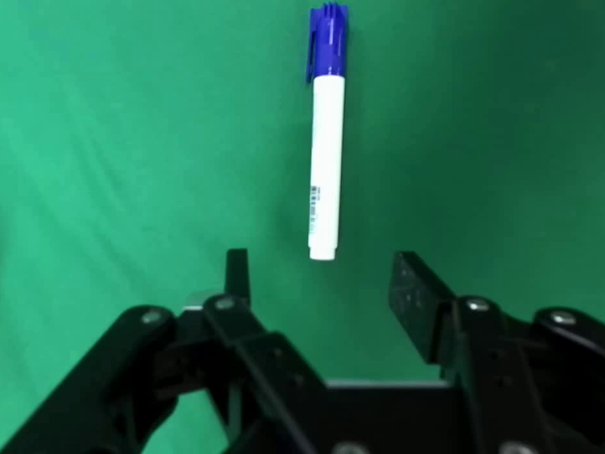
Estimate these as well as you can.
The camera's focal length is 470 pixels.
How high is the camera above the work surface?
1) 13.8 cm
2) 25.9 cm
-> 2
